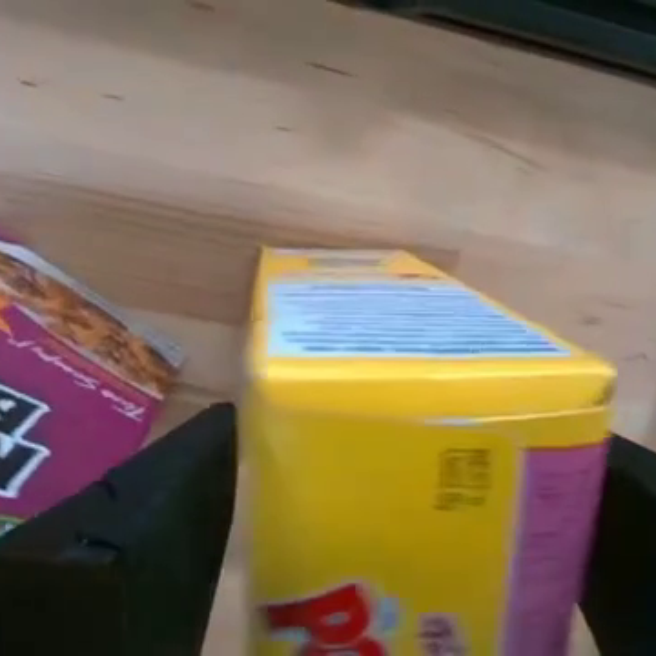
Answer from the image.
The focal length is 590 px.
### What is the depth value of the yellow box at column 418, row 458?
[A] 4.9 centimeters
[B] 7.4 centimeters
B

